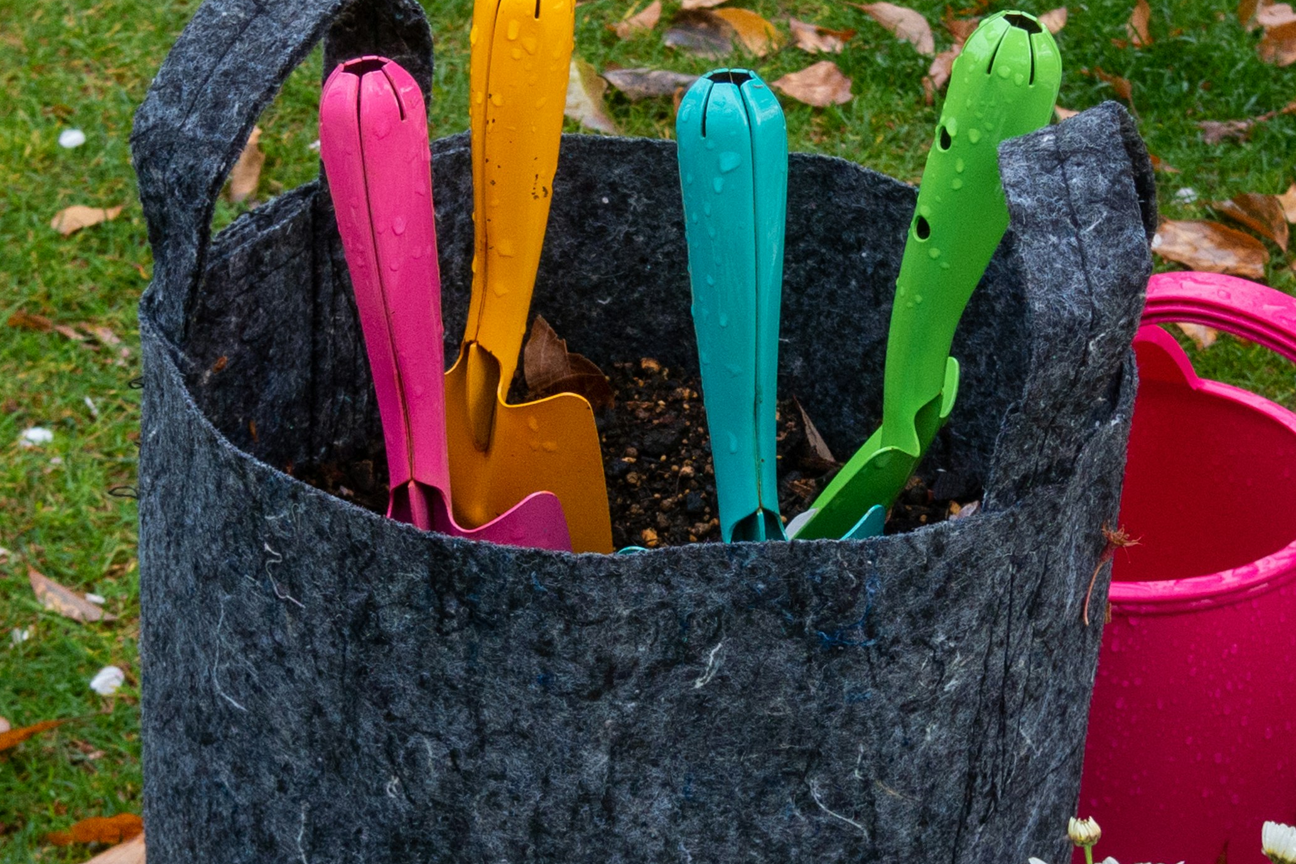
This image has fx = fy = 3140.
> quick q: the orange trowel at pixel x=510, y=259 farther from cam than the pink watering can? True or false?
false
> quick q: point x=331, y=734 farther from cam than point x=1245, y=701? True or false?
false
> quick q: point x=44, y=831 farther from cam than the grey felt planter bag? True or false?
true
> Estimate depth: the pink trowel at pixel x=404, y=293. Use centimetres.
79
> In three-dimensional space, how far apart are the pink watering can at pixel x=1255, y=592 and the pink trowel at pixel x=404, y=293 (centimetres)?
30
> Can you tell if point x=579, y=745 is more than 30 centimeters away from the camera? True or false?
true
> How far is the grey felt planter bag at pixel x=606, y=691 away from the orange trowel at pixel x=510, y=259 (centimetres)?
14
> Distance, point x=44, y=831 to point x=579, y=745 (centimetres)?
43
